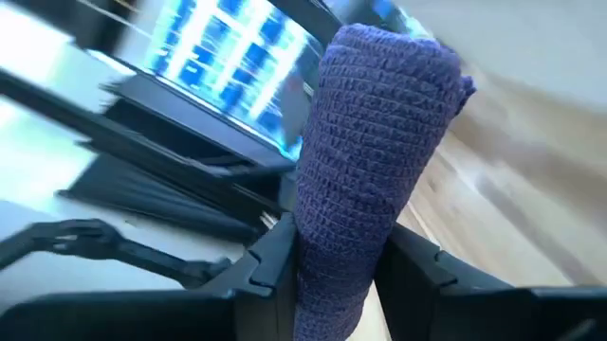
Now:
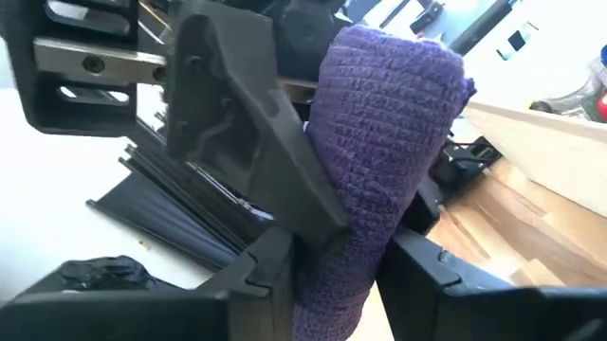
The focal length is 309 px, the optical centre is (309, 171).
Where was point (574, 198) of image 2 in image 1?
[539, 88]
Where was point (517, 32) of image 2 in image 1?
out of view
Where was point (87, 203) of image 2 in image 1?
[58, 194]
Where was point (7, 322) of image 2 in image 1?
on the gripper
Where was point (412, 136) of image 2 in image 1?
moved
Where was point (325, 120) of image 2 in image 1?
moved
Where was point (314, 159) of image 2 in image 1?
moved
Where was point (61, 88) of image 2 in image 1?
out of view
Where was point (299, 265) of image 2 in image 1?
on the gripper
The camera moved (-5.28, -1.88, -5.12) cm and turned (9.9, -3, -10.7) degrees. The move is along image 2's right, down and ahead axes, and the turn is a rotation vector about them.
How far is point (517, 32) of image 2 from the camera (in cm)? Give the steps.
In image 1: out of view, so can't triangulate
Depth ≈ 45.7 cm
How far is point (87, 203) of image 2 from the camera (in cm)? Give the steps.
In image 1: (58, 194)
Lens distortion: small
With the camera's turn undone = (58, 194) rotated by (-9.9, 3, 10.7) degrees = (76, 202)
Parallax in x = 76 − 87 = -11 px
Pixels from centre = 76 − 309 = -233 px
Depth = (focal length × move right − pixels from centre × move ahead) / parallax = (309 × (-5.28) − (-233) × (-5.12)) / (-11) = (-1631.52 − 1192.96) / (-11) = -2824.48 / (-11) = 256.8 cm
